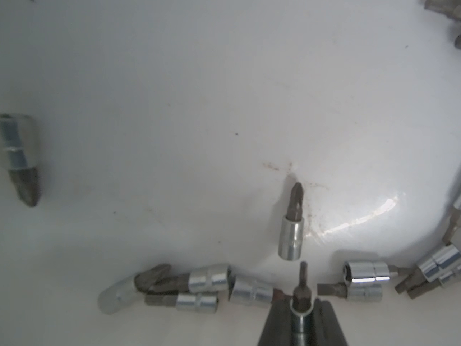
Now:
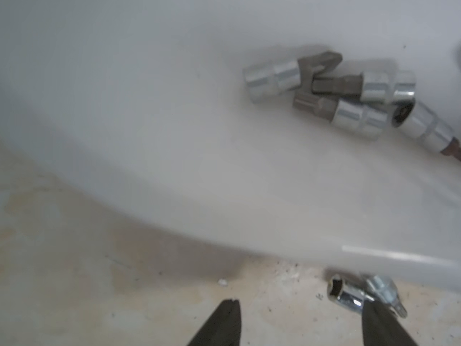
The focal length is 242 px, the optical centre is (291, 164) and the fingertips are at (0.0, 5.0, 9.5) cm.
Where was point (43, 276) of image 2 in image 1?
out of view
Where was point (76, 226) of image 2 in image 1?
out of view
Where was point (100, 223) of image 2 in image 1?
out of view
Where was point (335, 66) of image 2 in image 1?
[168, 271]
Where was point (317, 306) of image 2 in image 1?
out of view
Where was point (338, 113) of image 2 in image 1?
[178, 304]
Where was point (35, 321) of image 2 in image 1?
out of view
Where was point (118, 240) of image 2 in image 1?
out of view
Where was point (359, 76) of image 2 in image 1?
[187, 275]
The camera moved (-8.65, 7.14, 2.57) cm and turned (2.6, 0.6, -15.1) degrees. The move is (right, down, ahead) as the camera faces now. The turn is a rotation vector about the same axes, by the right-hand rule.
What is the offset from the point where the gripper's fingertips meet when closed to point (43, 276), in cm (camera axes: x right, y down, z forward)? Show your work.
In image 1: out of view, so can't triangulate
Estimated depth ≈ 9.9 cm
Right of the camera ≈ -10.2 cm
Down from the camera ≈ 4.3 cm
Offset = (right, down, depth) - fingertips = (-10.2, 4.3, 9.9) - (0.0, 5.0, 9.5) = (-10.2, -0.7, 0.4) cm
Between the fingers? no
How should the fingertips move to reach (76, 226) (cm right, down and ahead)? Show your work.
In image 1: out of view, so can't triangulate
Estimated depth ≈ 9.4 cm
Right of the camera = (x - centre x) × depth / focal length = (76 - 291) × 9.4 / 242 = -8.4 cm
Down from the camera = (y - centre y) × depth / focal length = (226 - 164) × 9.4 / 242 = 2.4 cm
Offset = (right, down, depth) - fingertips = (-8.4, 2.4, 9.4) - (0.0, 5.0, 9.5) = (-8.4, -2.6, -0.1) cm
Between the fingers? no
